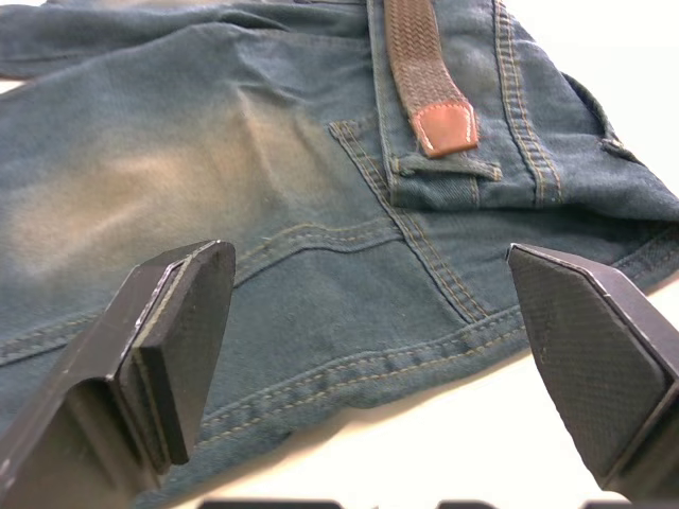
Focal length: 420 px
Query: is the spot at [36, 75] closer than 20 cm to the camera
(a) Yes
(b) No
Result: (b) No
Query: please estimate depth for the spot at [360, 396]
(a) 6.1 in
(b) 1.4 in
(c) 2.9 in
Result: (a) 6.1 in
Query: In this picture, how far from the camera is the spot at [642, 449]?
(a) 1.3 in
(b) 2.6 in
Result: (b) 2.6 in
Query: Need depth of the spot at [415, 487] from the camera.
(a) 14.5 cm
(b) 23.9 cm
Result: (a) 14.5 cm
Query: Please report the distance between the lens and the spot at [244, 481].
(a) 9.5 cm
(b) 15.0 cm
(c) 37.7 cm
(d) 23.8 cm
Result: (b) 15.0 cm
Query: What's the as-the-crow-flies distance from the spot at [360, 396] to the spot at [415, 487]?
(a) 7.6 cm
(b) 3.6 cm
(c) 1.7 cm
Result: (b) 3.6 cm
